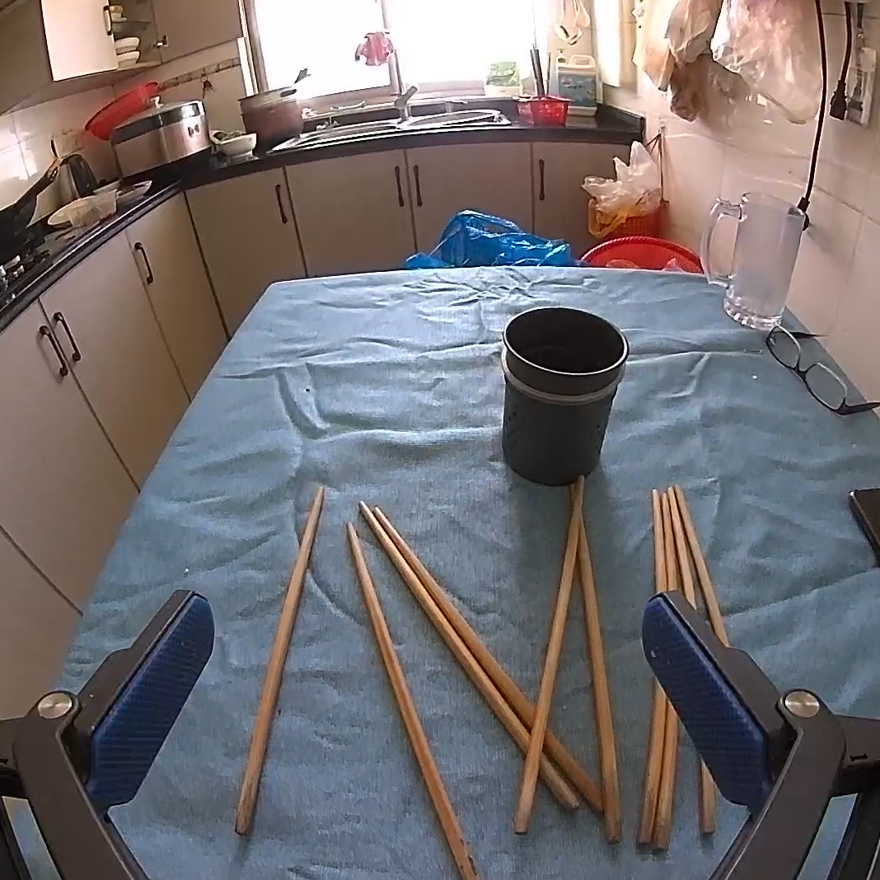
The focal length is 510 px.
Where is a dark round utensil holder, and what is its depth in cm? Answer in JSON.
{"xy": [564, 358], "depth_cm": 34.9}
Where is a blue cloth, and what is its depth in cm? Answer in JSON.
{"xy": [367, 384], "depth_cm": 45.6}
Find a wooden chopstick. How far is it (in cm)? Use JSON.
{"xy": [270, 689], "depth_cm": 24.6}
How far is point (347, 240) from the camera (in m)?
1.470
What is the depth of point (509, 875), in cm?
16.9
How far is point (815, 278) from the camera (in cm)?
59.2
